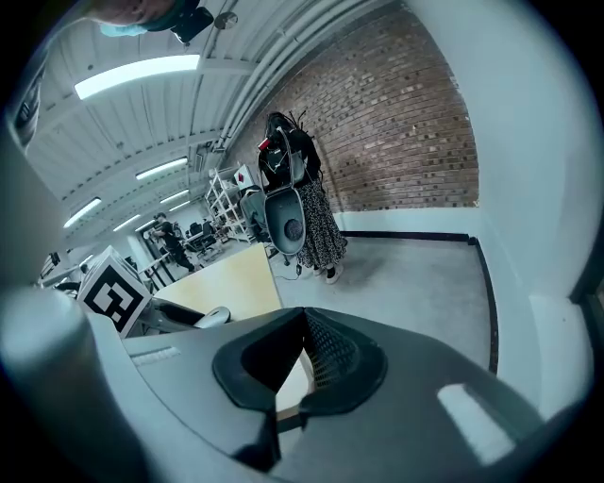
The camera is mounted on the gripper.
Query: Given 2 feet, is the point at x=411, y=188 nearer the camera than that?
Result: no
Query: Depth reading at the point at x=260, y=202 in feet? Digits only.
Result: 7
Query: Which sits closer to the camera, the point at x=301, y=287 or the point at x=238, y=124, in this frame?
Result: point at x=301, y=287
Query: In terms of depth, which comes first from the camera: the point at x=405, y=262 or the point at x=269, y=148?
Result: point at x=269, y=148
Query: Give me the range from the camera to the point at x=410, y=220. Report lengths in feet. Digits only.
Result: 4
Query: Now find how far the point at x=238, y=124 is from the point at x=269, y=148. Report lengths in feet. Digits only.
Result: 8
